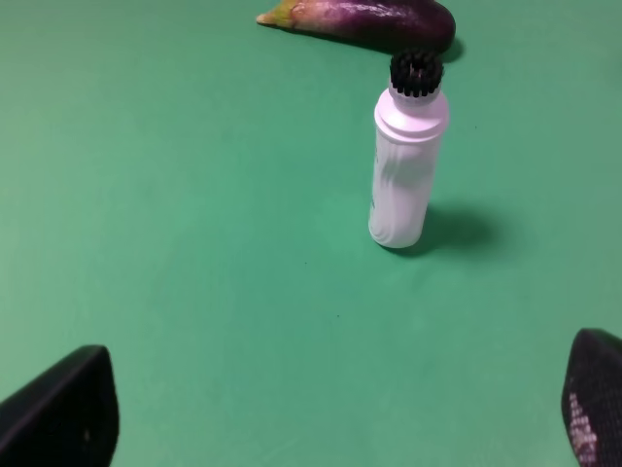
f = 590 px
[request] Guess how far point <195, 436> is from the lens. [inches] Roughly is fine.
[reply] approximately 13 inches
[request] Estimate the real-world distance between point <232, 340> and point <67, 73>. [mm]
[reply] approximately 283 millimeters
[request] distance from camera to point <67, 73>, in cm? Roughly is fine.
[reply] approximately 50 centimeters
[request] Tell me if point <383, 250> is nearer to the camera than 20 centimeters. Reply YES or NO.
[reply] NO
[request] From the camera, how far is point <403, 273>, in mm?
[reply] approximately 397 millimeters
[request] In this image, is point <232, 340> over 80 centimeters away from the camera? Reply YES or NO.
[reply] NO
